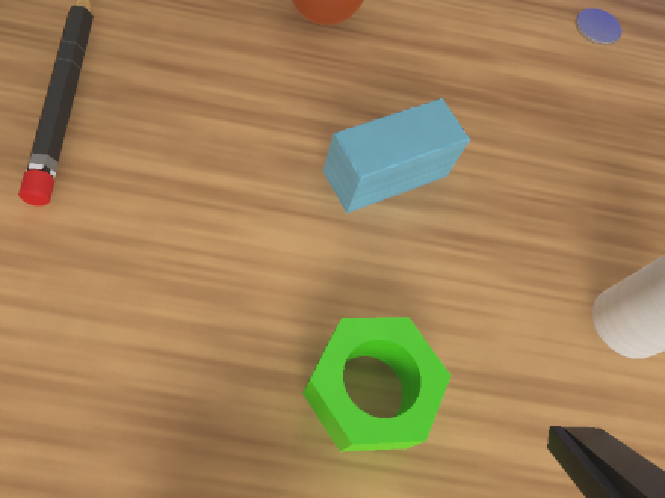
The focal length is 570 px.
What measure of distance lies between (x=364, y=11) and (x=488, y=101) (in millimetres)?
72

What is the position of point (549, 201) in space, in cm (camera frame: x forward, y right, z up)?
(23.9, 8.9, 1.9)

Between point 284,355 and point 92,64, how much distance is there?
0.474ft

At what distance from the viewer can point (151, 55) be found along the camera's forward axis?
23.8 cm

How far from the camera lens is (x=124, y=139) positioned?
218mm

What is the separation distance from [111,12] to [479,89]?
165mm

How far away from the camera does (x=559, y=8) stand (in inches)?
11.50

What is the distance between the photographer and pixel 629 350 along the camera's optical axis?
208 millimetres

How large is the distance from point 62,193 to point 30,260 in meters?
0.028

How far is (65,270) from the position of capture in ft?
0.628

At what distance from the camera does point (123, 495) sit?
0.540 feet

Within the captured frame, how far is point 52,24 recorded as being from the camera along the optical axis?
0.236 metres

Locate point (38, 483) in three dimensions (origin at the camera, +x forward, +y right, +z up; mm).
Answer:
(162, -88, -70)

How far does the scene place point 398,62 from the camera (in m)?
0.259
